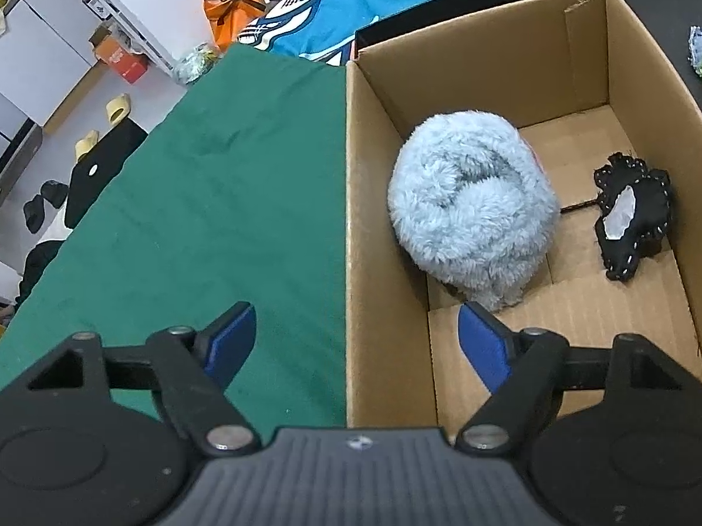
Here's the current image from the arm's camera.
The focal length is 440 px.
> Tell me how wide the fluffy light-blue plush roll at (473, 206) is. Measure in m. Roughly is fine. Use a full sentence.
The width of the fluffy light-blue plush roll at (473, 206) is 0.08 m.
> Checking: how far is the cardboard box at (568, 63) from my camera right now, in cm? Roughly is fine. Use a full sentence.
The cardboard box at (568, 63) lies at roughly 23 cm from the camera.
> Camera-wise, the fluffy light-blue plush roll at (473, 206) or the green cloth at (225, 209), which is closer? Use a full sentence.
From the camera's viewpoint, the closer of the fluffy light-blue plush roll at (473, 206) and the green cloth at (225, 209) is the fluffy light-blue plush roll.
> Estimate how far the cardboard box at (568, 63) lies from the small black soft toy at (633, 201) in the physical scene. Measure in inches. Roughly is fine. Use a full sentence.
As the crow flies, the small black soft toy at (633, 201) to the cardboard box at (568, 63) is 4 in.
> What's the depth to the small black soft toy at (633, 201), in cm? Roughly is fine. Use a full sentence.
The range from the camera to the small black soft toy at (633, 201) is 19 cm.
